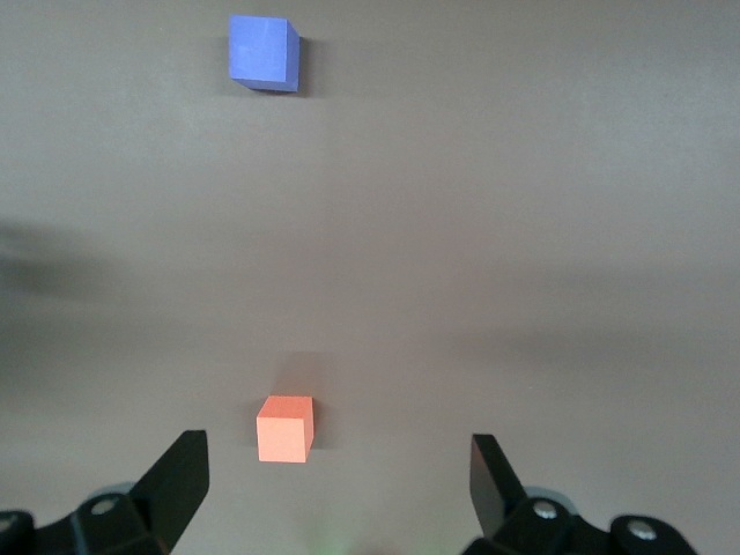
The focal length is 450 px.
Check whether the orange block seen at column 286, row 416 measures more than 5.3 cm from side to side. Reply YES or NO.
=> YES
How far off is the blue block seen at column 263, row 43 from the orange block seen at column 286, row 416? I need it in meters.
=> 0.428 m
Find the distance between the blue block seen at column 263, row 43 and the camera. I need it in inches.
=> 17.7 in
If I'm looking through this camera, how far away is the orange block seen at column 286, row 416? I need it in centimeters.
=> 56.3 cm
